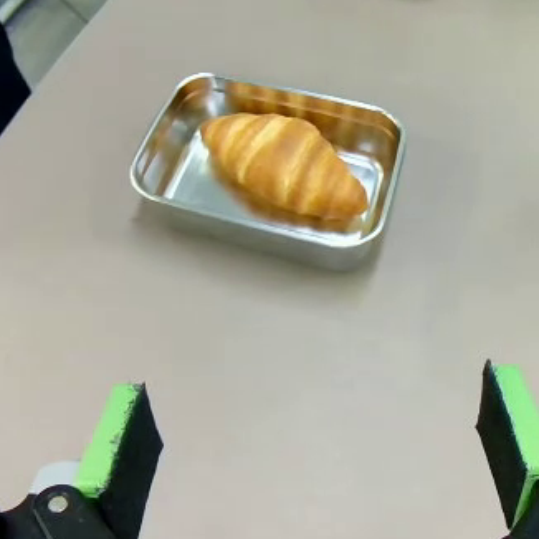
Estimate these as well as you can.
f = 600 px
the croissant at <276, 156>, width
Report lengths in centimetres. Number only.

6.9

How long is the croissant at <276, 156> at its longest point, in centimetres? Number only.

14.1

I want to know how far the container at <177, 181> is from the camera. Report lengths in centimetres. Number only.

47.5

